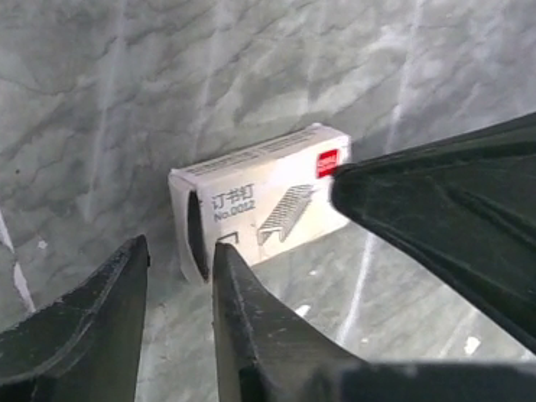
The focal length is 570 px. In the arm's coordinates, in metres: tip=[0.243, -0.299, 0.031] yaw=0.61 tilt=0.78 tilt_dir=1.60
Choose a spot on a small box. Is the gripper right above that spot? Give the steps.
Small box: at (259, 197)
Spot straight below the gripper: (150, 231)
Offset right in the picture ≈ 0.026 m
Offset up in the picture ≈ 0.011 m
Picture right, in the arm's axes = (cos(yaw), sin(yaw)) = (cos(0.61), sin(0.61)) = (0.820, 0.573)
Picture up, in the arm's axes = (-sin(yaw), cos(yaw)) = (-0.573, 0.820)
Move = offset right · picture right + offset up · picture up = 0.026 · (0.820, 0.573) + 0.011 · (-0.573, 0.820) = (0.015, 0.024) m
New position = tip + move = (0.243, -0.299) + (0.015, 0.024) = (0.258, -0.275) m
Distance to move = √(0.015² + 0.024²) = 0.028 m
Lined up (within 0.02 m)? 0.028 ≥ 0.02, so no
